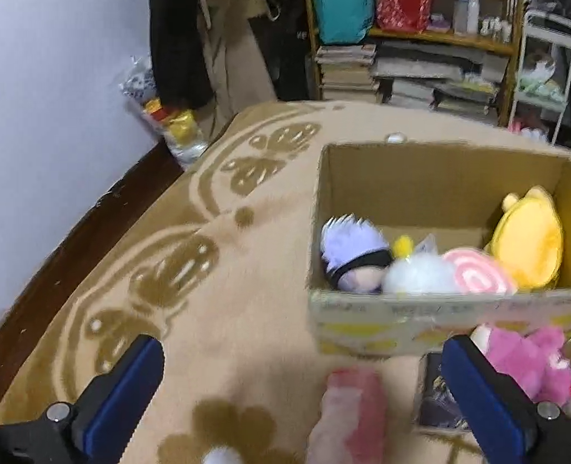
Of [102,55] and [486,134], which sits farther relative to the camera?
[102,55]

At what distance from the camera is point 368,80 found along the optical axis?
1.057 m

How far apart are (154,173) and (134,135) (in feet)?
0.595

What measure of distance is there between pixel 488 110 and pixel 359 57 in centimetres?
49.2

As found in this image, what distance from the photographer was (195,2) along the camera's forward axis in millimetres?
841

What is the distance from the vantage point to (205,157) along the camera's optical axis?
0.543 meters

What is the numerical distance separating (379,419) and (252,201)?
0.893ft

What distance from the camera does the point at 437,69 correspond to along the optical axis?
38.57 inches

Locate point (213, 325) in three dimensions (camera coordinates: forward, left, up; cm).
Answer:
(30.8, 6.8, -8.7)

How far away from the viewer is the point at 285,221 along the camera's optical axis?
37.6 cm

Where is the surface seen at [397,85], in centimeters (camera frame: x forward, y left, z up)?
(105.5, -37.9, 50.4)

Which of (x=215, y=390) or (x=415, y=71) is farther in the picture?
(x=415, y=71)

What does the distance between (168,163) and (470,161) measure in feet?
4.175

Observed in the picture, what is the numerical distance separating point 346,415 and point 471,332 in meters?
0.109

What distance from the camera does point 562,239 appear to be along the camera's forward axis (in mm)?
253

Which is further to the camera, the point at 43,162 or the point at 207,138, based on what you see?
the point at 207,138

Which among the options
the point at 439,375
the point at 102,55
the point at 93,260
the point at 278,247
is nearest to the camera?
the point at 439,375

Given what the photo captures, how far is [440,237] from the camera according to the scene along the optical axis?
0.333 m

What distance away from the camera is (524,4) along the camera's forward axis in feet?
2.124

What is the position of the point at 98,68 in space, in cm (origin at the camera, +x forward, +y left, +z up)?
(93.4, 63.5, 55.2)

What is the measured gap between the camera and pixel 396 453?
21.1 cm

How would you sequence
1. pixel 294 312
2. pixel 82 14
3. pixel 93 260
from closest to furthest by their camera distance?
1. pixel 294 312
2. pixel 82 14
3. pixel 93 260

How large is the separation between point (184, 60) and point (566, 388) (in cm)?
114.1
